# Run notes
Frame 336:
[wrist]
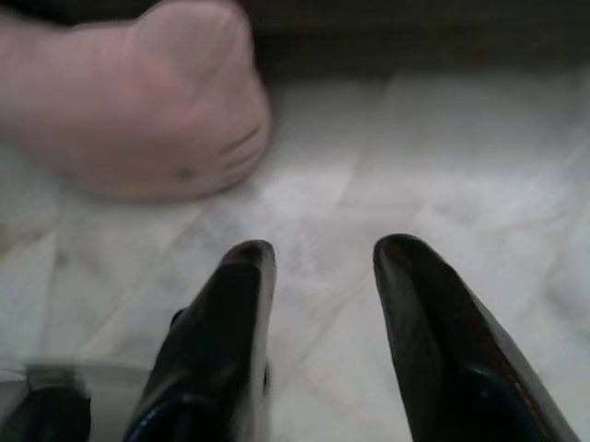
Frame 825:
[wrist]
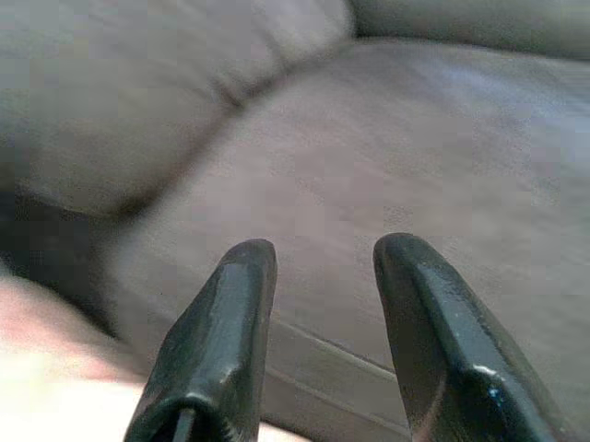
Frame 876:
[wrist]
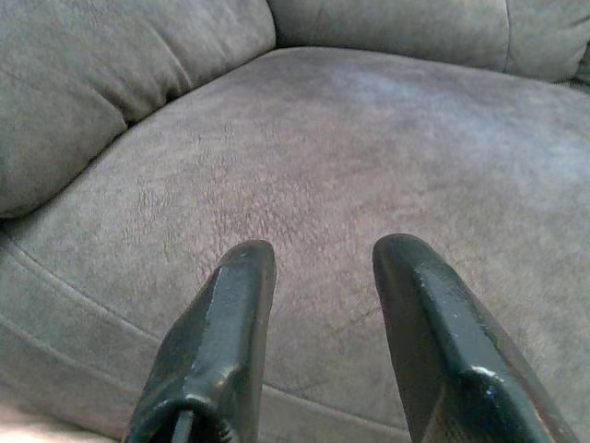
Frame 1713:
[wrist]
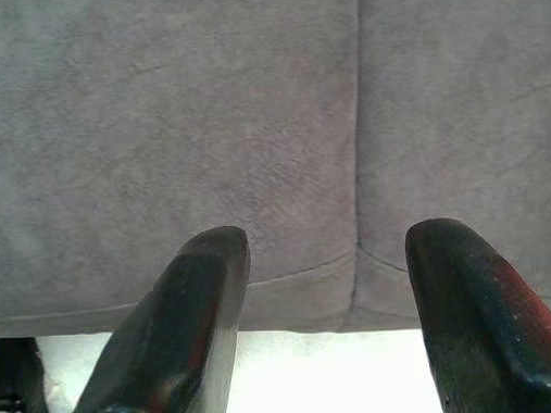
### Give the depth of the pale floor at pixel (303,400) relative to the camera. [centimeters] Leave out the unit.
63.3

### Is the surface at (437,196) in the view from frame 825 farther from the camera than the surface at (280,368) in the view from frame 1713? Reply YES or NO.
NO.

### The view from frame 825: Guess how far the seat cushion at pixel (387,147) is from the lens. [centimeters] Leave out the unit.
29.7

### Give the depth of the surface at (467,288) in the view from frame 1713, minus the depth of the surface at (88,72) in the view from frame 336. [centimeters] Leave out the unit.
-39.6

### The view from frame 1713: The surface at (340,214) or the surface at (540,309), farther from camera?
surface at (340,214)

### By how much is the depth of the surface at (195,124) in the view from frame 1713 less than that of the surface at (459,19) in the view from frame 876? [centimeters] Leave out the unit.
26.5

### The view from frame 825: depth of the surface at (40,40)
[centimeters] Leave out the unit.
17.0

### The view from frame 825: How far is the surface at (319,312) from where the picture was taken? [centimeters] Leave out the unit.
21.3

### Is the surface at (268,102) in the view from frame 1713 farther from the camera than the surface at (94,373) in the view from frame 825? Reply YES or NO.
NO.

